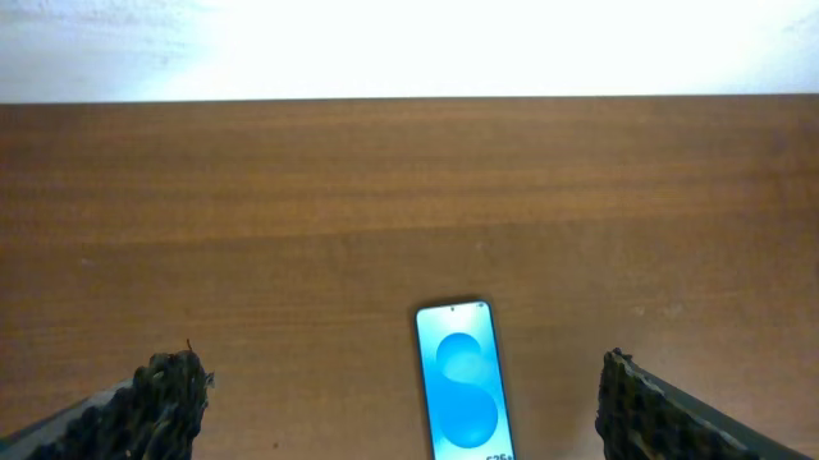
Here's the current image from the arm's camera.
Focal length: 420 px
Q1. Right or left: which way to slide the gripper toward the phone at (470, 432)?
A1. Right, as far as I can tell.

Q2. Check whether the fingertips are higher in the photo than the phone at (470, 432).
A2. Yes.

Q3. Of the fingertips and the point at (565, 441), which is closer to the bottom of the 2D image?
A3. The point at (565, 441) is closer to the bottom edge than the fingertips.

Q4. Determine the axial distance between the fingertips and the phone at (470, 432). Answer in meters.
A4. I'd say 0.191 m.

